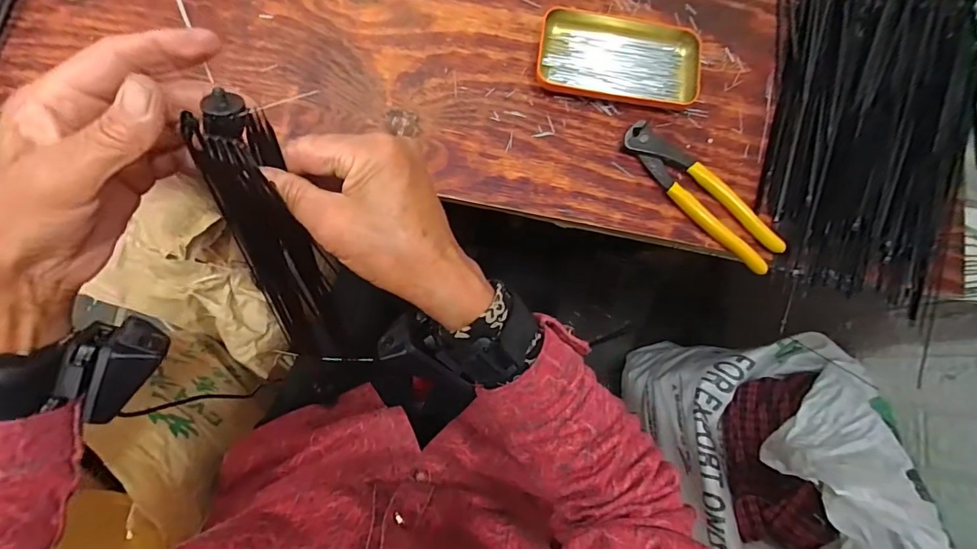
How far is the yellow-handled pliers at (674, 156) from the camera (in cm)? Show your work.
Edge pixels: (631, 125), (778, 253)
True size across the view ≈ 16.9 cm
Apparent size = √((778 - 631)² + (253 - 125)²) = 195 px
Focal length ≈ 460 px
Distance = focal length × true size / apparent size = 460 × 16.9 / 195 = 39.9 cm
